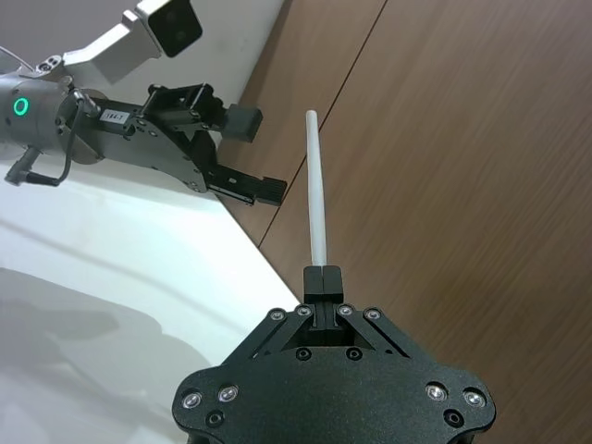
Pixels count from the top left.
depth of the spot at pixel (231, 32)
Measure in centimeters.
121.3
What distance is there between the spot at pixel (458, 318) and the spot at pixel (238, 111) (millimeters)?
476
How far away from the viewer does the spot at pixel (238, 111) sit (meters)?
0.210
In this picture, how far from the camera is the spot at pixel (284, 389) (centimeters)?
10.8
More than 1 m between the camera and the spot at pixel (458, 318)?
Nope.
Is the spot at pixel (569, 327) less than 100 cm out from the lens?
Yep.
